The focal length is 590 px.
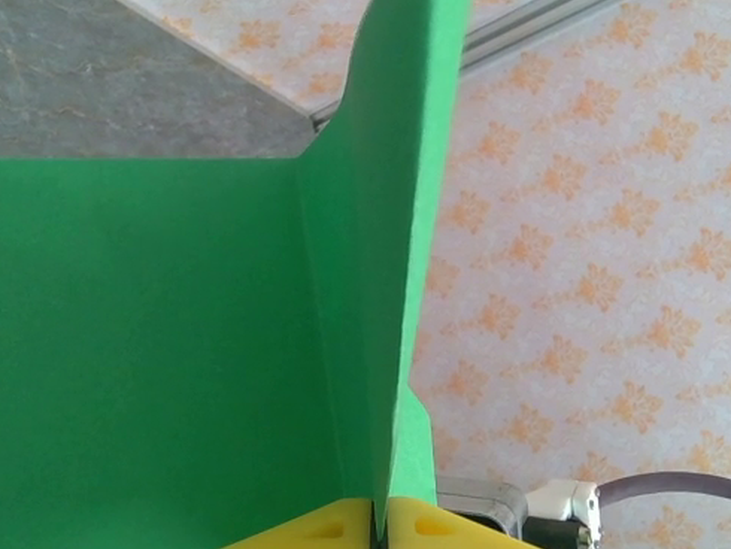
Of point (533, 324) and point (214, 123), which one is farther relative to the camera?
point (533, 324)

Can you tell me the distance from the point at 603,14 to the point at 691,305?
1.191ft

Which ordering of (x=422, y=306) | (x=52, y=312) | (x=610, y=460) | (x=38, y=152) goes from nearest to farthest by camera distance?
1. (x=52, y=312)
2. (x=38, y=152)
3. (x=610, y=460)
4. (x=422, y=306)

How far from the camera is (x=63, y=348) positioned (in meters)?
0.13

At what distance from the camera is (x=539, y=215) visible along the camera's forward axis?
72.8 cm

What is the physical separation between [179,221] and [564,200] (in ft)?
2.12

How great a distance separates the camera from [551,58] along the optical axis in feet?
2.43

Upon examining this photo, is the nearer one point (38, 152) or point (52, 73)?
point (38, 152)

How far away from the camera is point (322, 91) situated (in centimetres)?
81.6

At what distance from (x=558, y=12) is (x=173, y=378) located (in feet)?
2.40

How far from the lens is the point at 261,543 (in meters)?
0.07

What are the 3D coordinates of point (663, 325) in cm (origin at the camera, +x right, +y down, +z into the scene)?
(33.3, 5.8, 64.9)

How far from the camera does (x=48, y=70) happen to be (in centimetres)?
43.8

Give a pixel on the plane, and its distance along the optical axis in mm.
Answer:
(124, 397), 129 mm

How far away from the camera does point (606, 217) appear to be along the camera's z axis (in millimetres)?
691

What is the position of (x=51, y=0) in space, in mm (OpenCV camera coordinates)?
(-243, -211, 464)

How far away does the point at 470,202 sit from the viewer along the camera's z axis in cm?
77.1

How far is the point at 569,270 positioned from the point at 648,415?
0.19 meters
